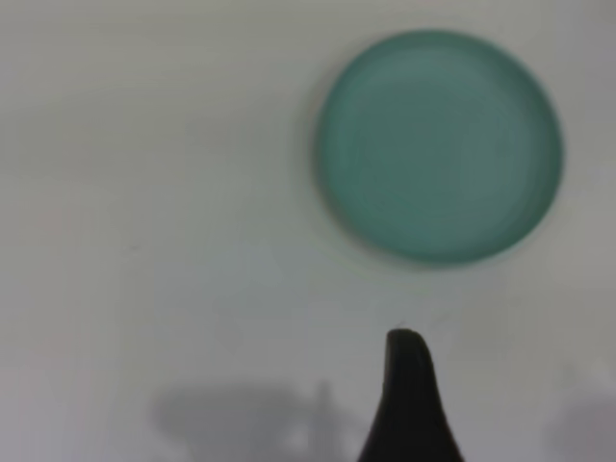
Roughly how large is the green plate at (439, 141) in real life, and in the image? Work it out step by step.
Actual size ~ 19.8 cm
Opposite edges: (323, 109), (558, 184)
Size in pixels = sqrt((558 - 323)**2 + (184 - 109)**2) = 247 px
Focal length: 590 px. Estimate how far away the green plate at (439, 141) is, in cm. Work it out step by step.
Depth = focal length * actual size / size in pixels = 590 * 19.8 / 247 = 47.3 cm
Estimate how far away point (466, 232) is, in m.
0.473
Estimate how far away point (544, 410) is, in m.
0.446
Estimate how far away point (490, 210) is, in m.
0.479
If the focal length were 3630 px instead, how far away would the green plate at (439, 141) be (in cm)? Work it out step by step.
Depth = focal length * actual size / size in pixels = 3630 * 19.8 / 247 = 291.0 cm
